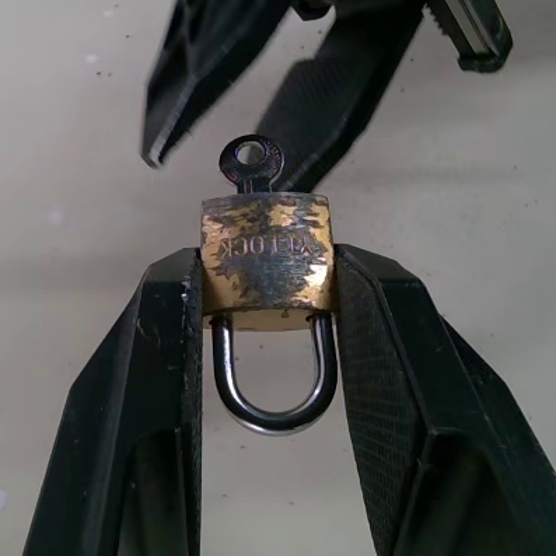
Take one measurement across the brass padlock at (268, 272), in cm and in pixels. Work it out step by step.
Physical span ≈ 5.4 cm
Edges: (265, 138), (272, 432)
Apparent span = √((272 - 265)² + (432 - 138)²) = 294 px
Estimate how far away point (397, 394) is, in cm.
6.5
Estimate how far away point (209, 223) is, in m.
0.099
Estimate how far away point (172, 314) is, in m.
0.077
